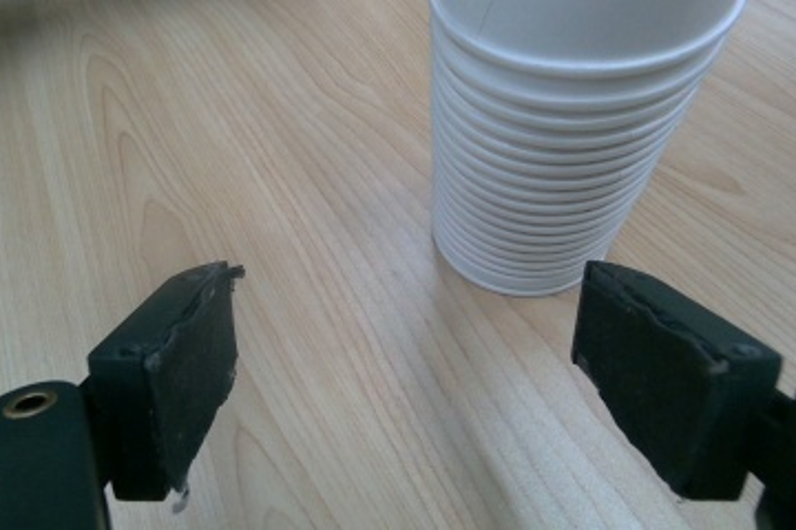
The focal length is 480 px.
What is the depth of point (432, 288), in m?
0.194
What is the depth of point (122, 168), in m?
0.254
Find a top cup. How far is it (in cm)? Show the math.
Pixel: (553, 38)
Edges: (454, 38), (719, 38)
Span in pixels = 719 - 454 = 265 px
Real span ≈ 5.7 cm
Distance from the camera = focal length * real span / span in pixels = 480 * 5.7 / 265 = 10.3 cm
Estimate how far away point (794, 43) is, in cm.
23.9
